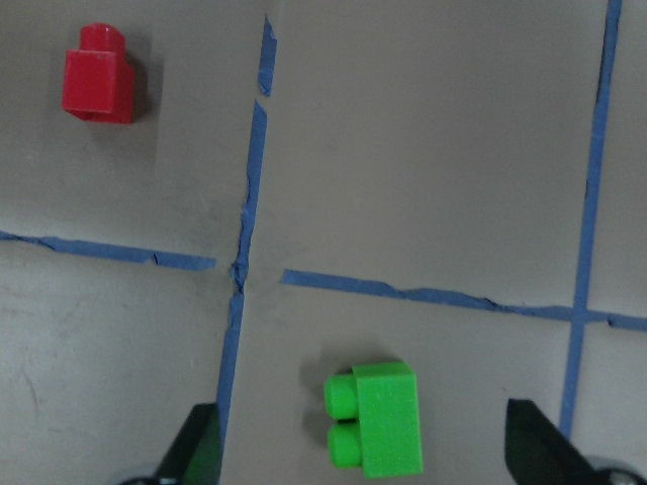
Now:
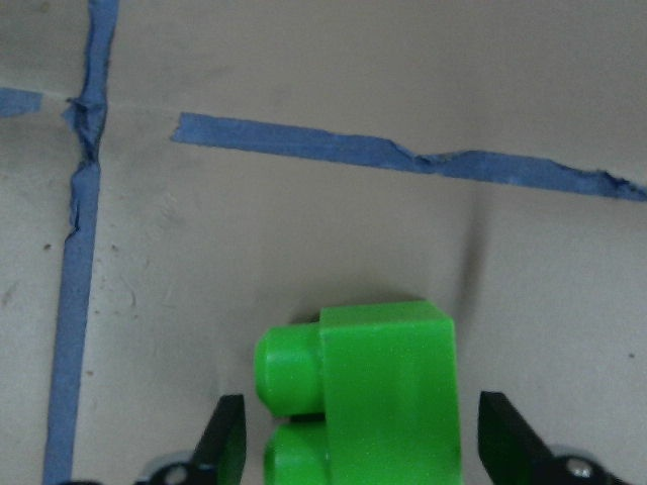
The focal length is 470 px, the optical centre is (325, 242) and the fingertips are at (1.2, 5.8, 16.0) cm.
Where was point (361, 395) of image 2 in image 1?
[375, 410]
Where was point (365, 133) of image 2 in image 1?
[373, 279]
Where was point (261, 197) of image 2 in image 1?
[323, 310]
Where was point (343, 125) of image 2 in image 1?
[362, 275]
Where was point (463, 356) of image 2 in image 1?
[420, 389]
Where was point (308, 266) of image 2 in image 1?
[345, 344]
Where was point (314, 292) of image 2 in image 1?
[348, 358]
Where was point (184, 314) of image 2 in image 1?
[284, 368]
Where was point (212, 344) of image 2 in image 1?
[297, 383]
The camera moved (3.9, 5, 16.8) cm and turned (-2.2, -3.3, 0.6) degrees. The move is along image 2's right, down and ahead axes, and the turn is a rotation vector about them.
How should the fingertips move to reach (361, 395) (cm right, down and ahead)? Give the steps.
Match in image 1: (375, 410)
Lens distortion: small
With the camera's turn undone = (375, 410) rotated by (2.2, 3.3, -0.6) degrees = (403, 390)
Shift in x = 403 - 361 = 42 px
Pixels from centre = 403 - 325 = 78 px
Depth = (focal length × move right - pixels from centre × move ahead) / shift = (470 × 3.9 - 78 × 16.8) / 42 = (1833 - 1310.4) / 42 = 522.6 / 42 = 12.4 cm
Right of the camera = (x - centre x) × depth / focal length = (361 - 325) × 12.4 / 470 = 0.9 cm
Down from the camera = (y - centre y) × depth / focal length = (395 - 242) × 12.4 / 470 = 4.0 cm
Offset = (right, down, depth) - fingertips = (0.9, 4.0, 12.4) - (1.2, 5.8, 16.0) = (-0.3, -1.8, -3.6) cm
Would closing now pinch that exact spot? no
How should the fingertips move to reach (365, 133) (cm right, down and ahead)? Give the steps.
Match in image 1: (373, 279)
Lens distortion: small
With the camera's turn undone = (373, 279) rotated by (2.2, 3.3, -0.6) degrees = (401, 260)
Shift in y = 260 - 133 = 127 px
Pixels from centre = 260 - 242 = 18 px
Depth = (focal length × move down - pixels from centre × move ahead) / shift = (470 × 5 - 18 × 16.8) / 127 = (2350 - 302.4) / 127 = 2047.6 / 127 = 16.1 cm
Right of the camera = (x - centre x) × depth / focal length = (365 - 325) × 16.1 / 470 = 1.4 cm
Down from the camera = (y - centre y) × depth / focal length = (133 - 242) × 16.1 / 470 = -3.7 cm
Offset = (right, down, depth) - fingertips = (1.4, -3.7, 16.1) - (1.2, 5.8, 16.0) = (0.2, -9.5, 0.1) cm
Would closing now pinch that exact spot? no
